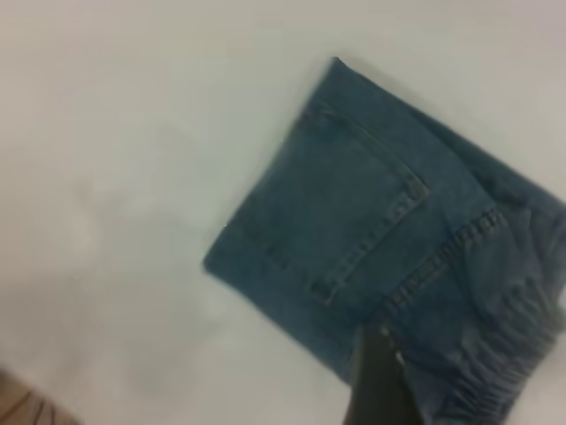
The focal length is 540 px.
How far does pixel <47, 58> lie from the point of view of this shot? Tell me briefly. From the lens, pixel <47, 58> is about 49.2 centimetres away.
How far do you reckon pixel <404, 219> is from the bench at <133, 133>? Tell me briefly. From pixel <404, 219> to the bench at <133, 133> it is 24.6 centimetres.
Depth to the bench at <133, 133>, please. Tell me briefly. The bench at <133, 133> has a depth from the camera of 47.9 centimetres.
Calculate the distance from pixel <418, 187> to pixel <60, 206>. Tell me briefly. The actual distance between pixel <418, 187> and pixel <60, 206> is close to 31.3 centimetres.
